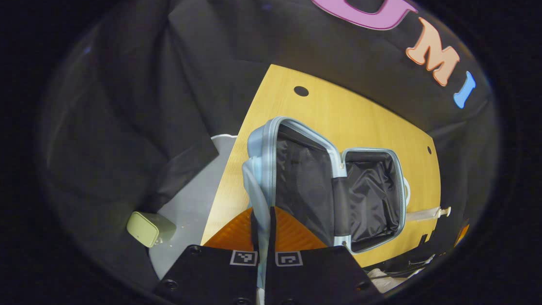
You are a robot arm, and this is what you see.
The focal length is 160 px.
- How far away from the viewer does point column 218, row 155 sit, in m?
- The depth is 1.056 meters.
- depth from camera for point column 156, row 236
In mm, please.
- Approximately 525 millimeters.
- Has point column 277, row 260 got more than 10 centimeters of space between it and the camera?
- No
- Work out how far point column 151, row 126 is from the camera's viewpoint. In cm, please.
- Close to 48.7 centimeters.
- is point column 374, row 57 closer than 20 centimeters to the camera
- No
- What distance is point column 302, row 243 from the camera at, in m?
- Point column 302, row 243 sits about 0.084 meters away.
